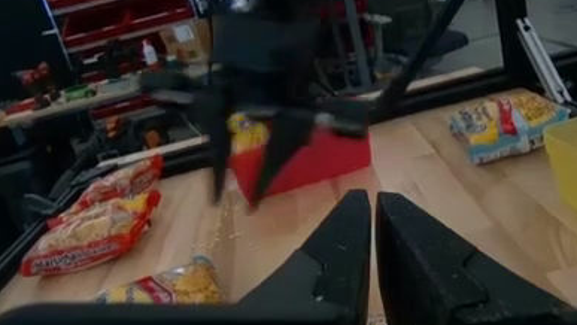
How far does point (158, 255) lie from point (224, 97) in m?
0.25

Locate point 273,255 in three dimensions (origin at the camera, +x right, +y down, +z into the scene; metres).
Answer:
(-0.013, 0.091, 0.486)

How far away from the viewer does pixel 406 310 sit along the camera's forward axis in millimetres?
82

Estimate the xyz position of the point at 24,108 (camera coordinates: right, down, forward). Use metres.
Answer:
(-1.506, -0.318, 2.903)

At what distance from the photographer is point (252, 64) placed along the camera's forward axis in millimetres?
334

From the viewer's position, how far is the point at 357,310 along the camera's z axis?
0.06m

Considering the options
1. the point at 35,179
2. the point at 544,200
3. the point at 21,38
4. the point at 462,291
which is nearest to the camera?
the point at 462,291

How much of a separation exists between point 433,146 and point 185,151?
0.41m

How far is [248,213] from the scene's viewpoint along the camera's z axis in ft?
1.92

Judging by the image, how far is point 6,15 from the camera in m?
3.62

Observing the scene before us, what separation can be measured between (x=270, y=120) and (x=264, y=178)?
0.04 metres

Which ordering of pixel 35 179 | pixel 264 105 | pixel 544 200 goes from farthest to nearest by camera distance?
pixel 35 179
pixel 544 200
pixel 264 105

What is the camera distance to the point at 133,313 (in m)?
0.04

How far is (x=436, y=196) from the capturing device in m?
0.50

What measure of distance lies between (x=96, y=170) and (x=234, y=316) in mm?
881

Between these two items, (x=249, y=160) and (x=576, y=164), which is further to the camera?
(x=249, y=160)

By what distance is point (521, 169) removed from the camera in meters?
0.50

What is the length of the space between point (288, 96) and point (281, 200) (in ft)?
0.81

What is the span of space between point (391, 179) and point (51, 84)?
2854mm

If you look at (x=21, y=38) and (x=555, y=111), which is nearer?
(x=555, y=111)

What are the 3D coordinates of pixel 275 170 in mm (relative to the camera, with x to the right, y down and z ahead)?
(-9, 6, 376)

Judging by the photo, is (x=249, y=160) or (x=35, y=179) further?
(x=35, y=179)

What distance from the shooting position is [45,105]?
2.86 metres
